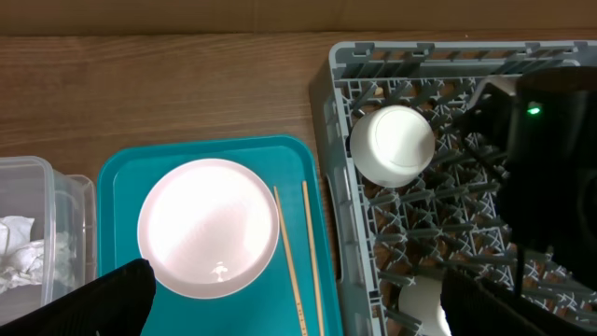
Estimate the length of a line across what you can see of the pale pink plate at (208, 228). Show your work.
Physical size ~ 18.9 cm
Edges: (172, 170), (245, 286)
Size in the image = sqrt((245 - 172)**2 + (286 - 170)**2) = 137 px
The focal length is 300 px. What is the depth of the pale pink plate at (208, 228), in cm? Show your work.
Distance = focal length * physical size / size in the image = 300 * 18.9 / 137 = 41.4 cm
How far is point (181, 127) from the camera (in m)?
0.457
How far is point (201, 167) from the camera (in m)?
0.438
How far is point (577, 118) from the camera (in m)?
0.183
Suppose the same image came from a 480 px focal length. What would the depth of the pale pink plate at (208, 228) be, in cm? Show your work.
Distance = focal length * physical size / size in the image = 480 * 18.9 / 137 = 66.2 cm
